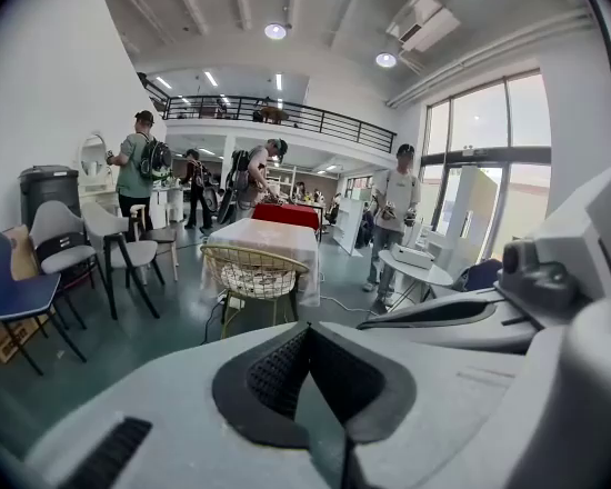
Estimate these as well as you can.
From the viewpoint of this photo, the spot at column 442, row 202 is 3.37 m away.
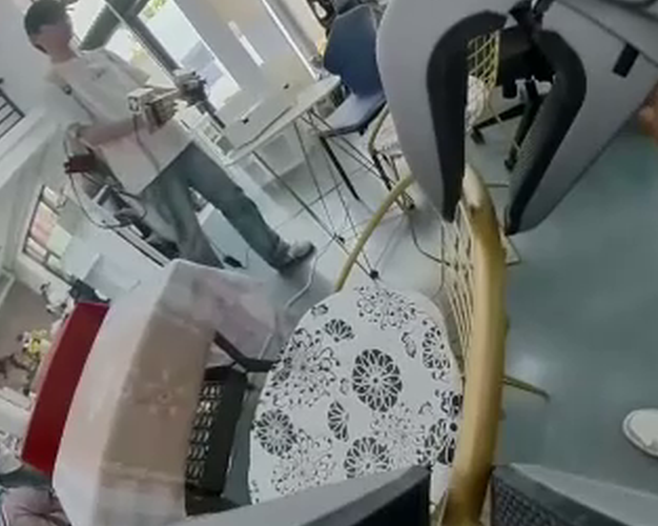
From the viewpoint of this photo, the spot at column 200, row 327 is 0.78 m away.
